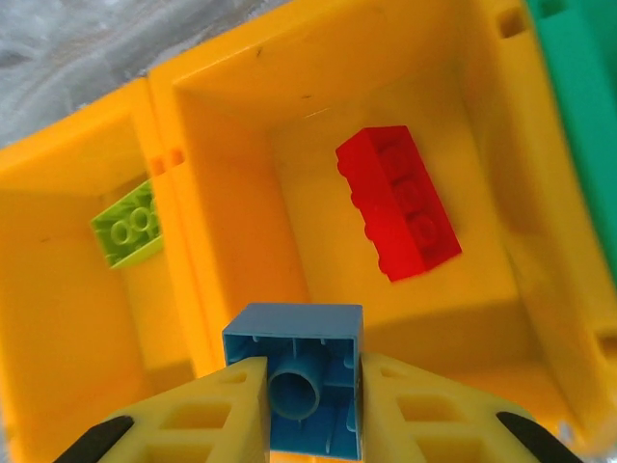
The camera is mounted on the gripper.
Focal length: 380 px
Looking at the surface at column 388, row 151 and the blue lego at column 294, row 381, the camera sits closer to the blue lego at column 294, row 381.
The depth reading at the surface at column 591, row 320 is 3.8 inches.
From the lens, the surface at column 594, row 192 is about 3.7 inches away.
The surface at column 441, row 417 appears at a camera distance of 2.8 inches.
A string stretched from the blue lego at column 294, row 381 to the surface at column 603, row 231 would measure 3.4 inches.
